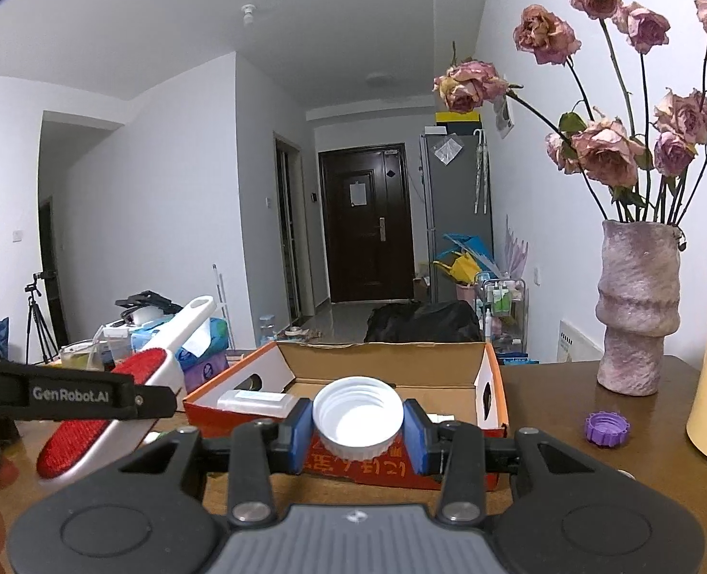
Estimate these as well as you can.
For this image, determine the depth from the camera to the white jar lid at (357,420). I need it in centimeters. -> ~13.4 cm
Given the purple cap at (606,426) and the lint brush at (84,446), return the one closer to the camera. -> the lint brush
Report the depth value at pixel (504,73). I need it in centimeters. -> ~175.9 cm
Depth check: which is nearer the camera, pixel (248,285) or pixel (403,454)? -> pixel (403,454)
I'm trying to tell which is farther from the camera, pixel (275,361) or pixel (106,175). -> pixel (106,175)
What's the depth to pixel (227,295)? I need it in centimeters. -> ~280.2 cm
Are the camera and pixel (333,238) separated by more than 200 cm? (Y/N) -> Y
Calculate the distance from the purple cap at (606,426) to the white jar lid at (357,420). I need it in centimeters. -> ~32.5 cm
